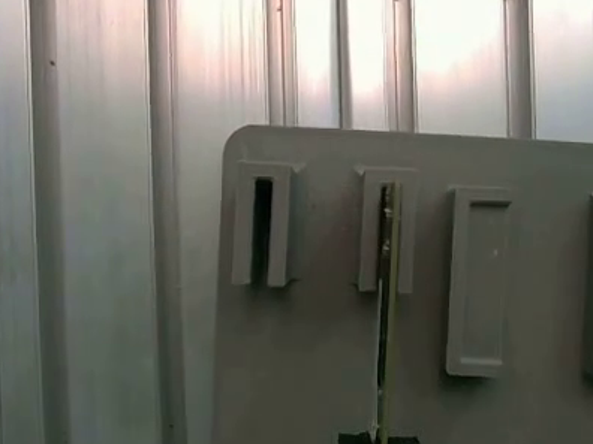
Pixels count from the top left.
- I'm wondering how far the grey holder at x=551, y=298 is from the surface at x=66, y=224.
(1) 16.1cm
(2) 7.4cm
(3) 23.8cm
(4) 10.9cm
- 1
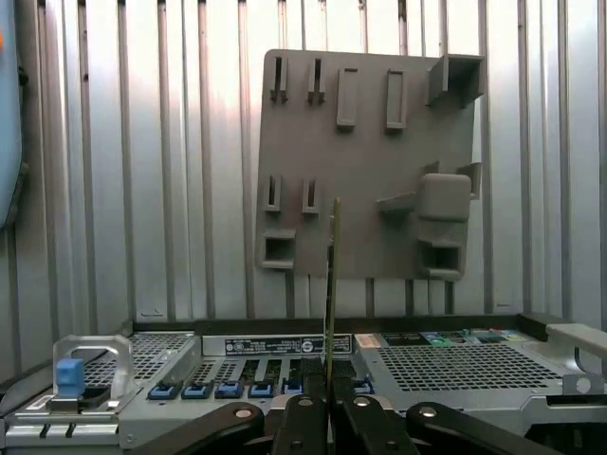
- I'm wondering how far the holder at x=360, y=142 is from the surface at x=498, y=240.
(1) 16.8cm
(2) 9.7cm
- 1
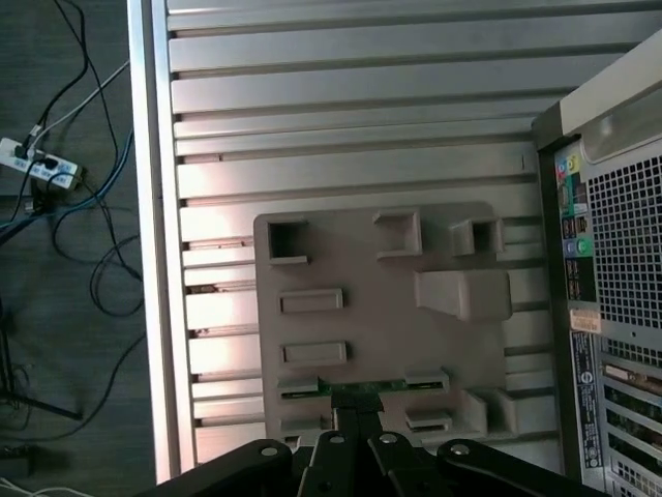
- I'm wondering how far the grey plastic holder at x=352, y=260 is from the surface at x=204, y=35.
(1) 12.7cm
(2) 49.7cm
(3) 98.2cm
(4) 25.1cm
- 4
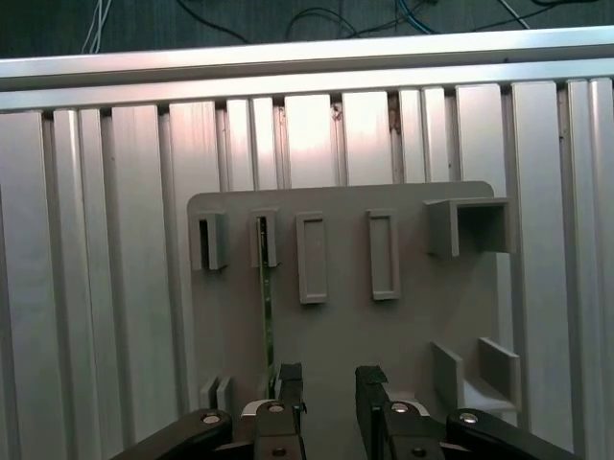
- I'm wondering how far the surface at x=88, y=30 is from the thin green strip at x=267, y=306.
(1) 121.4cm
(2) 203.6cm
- 1
